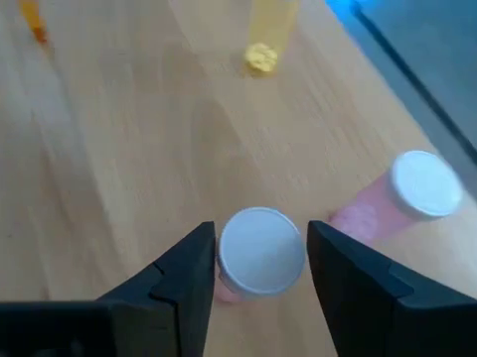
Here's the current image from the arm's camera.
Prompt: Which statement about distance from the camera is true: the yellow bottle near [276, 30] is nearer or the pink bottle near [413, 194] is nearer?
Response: The pink bottle is nearer

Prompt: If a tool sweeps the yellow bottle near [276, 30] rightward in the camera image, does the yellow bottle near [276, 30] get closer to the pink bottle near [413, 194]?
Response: Yes

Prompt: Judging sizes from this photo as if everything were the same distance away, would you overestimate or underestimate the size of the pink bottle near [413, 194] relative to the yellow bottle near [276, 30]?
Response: Overestimate

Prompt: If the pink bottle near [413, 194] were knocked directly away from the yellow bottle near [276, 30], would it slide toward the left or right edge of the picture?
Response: Right

